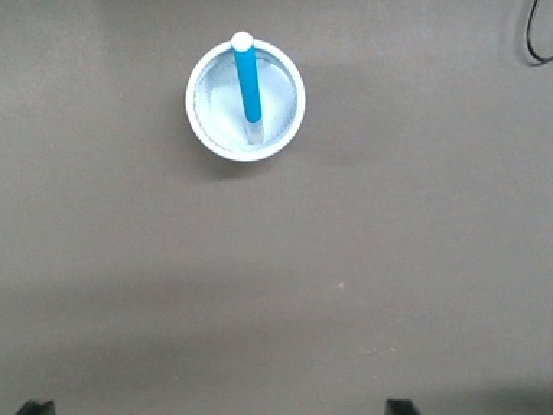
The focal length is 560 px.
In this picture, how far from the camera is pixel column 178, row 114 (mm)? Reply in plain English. Close to 522 millimeters.
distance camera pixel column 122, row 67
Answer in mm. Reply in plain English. Looks like 514 millimeters.
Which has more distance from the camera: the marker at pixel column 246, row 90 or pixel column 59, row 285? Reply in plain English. Pixel column 59, row 285 is the more distant one.
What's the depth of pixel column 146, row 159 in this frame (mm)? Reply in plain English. Maybe 528 millimeters.
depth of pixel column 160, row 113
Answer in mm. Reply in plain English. Close to 522 millimeters.
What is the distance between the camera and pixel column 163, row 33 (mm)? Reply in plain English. 510 millimeters or so.
